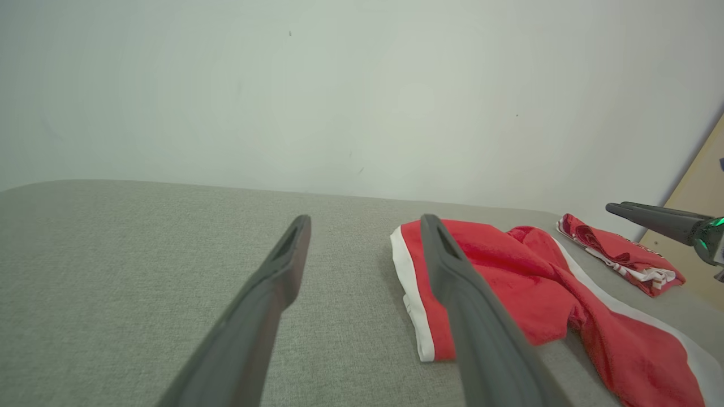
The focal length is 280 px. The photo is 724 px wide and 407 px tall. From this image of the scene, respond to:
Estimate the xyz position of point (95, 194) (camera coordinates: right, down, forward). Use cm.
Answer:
(-32.6, -0.2, 33.0)

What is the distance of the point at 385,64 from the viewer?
1.752 feet

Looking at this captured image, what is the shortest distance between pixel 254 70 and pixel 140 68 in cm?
18.4

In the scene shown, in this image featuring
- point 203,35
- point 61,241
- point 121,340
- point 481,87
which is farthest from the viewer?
point 481,87

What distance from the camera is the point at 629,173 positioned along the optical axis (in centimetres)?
78.5

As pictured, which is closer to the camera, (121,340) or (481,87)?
(121,340)

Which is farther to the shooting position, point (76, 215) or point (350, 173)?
point (350, 173)

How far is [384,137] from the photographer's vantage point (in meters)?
0.60

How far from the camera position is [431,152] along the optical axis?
0.64 m

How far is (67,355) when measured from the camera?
15.9 cm

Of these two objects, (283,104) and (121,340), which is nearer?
(121,340)

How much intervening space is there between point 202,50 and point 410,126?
1.360 ft

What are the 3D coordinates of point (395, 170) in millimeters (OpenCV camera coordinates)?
(86, -60, 644)

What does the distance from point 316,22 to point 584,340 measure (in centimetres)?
57.7

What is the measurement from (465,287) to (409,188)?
0.61 metres

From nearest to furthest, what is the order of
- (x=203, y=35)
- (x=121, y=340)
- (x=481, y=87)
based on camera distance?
1. (x=121, y=340)
2. (x=203, y=35)
3. (x=481, y=87)

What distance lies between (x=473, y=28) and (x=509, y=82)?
15.1 centimetres

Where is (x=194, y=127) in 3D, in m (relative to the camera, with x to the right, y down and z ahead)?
(-0.304, -0.128, 0.505)

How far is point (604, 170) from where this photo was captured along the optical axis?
763 mm

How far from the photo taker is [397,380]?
19.1 cm

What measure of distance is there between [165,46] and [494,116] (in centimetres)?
66.5

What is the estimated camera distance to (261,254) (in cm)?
27.7

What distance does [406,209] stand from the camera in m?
0.46
